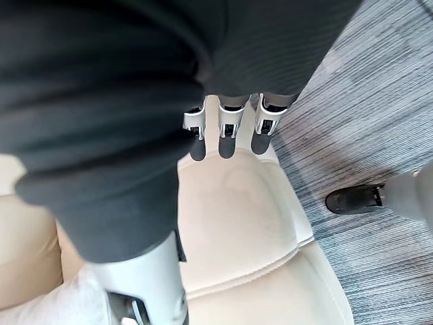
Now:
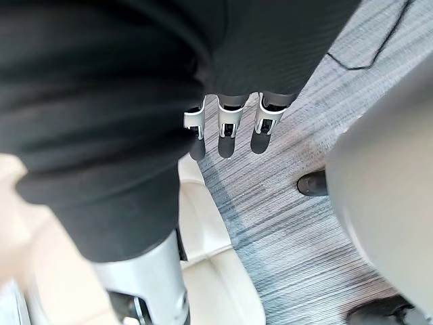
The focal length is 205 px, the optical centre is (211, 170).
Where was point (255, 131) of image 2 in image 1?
on the gripper
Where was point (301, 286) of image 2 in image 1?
[394, 288]
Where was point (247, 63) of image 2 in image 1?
on the gripper
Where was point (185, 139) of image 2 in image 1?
on the gripper
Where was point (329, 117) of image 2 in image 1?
out of view
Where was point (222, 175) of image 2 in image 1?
[297, 156]
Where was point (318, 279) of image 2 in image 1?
[419, 282]
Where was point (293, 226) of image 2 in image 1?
[392, 219]
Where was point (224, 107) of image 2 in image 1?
on the gripper
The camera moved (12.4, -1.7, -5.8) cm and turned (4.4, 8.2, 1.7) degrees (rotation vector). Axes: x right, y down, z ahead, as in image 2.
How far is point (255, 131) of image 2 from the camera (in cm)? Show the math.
In image 1: it moves with the camera, so can't triangulate
Depth ≈ 15.9 cm
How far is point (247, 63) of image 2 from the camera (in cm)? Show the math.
In image 1: it moves with the camera, so can't triangulate
Depth ≈ 6.7 cm
